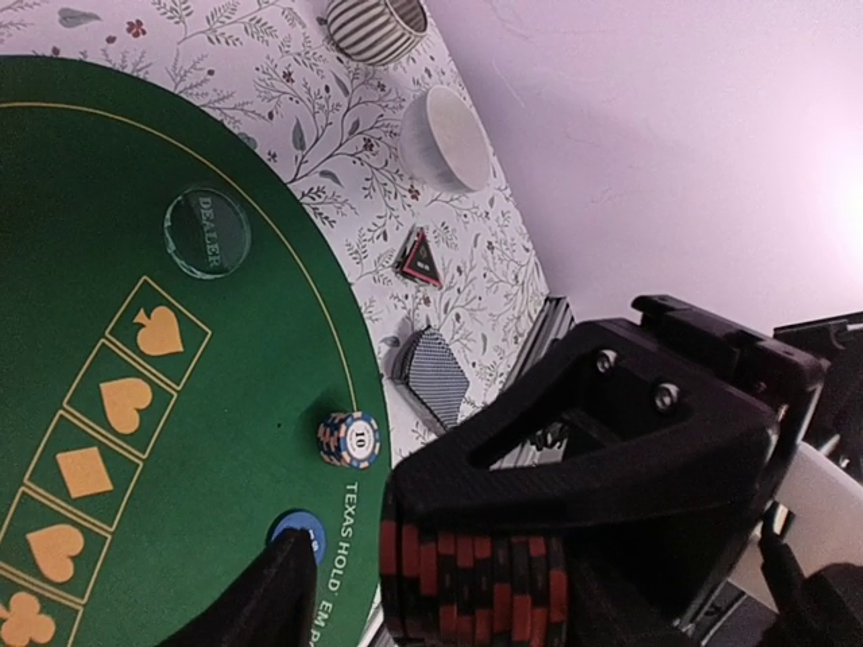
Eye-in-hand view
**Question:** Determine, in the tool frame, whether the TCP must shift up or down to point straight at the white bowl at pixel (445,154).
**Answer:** Up.

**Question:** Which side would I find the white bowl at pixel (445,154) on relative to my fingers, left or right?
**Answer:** Right.

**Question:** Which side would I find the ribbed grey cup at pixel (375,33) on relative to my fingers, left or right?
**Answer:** Left.

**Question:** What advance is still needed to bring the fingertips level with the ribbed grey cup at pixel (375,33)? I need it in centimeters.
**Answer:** ~38.9 centimeters.

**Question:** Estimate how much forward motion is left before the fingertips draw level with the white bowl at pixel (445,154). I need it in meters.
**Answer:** ~0.401 meters.

